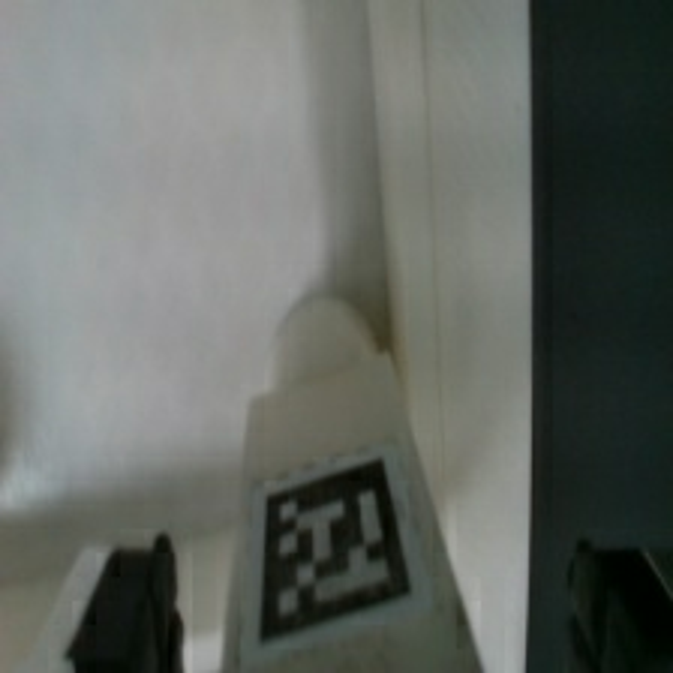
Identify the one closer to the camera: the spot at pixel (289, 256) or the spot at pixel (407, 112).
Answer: the spot at pixel (407, 112)
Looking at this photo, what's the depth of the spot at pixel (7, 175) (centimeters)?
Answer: roughly 11.3 centimeters
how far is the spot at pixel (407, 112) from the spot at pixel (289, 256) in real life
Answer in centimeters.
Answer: roughly 4.2 centimeters
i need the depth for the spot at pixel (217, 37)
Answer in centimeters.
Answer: roughly 11.1 centimeters
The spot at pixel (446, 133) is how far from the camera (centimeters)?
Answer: roughly 9.4 centimeters
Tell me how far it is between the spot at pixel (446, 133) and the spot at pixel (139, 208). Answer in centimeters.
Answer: roughly 7.4 centimeters
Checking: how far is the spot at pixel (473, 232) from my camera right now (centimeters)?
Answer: roughly 9.8 centimeters
